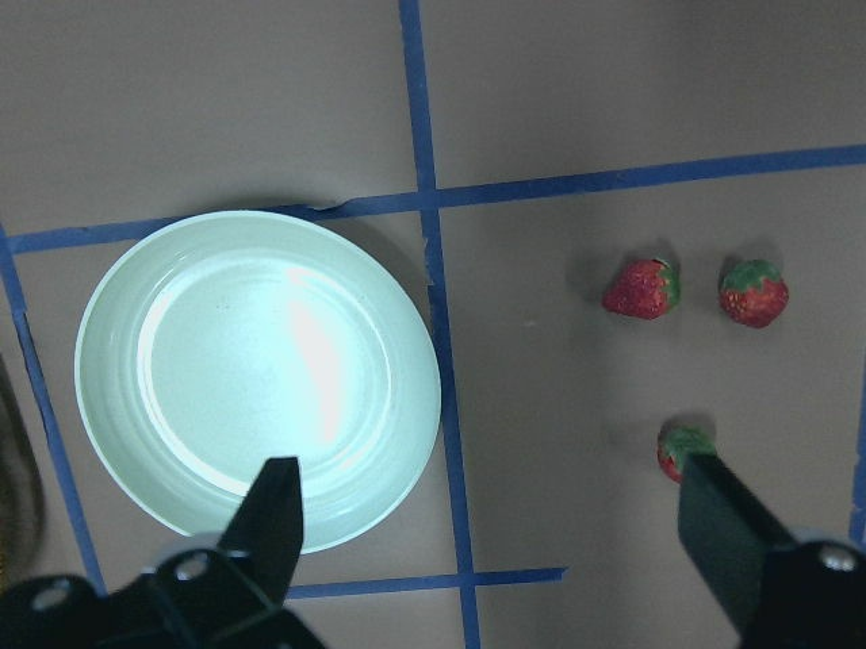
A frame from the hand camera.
Q1. the depth at the strawberry located at (753,296)? Give it in cm. Roughly is fine. Just the number.
A1. 31

Q2. Looking at the picture, what's the actual width of the strawberry located at (753,296)? Give it in cm. Roughly is fine. Just the number.
A2. 3

